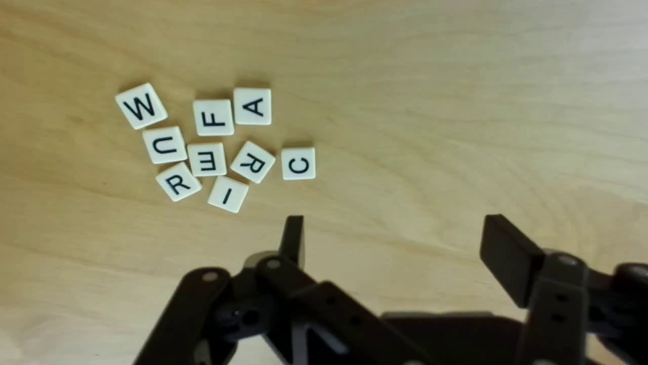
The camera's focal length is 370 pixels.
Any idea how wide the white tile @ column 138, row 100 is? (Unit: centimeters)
roughly 2.0 centimetres
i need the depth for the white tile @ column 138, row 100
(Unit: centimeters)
roughly 18.4 centimetres
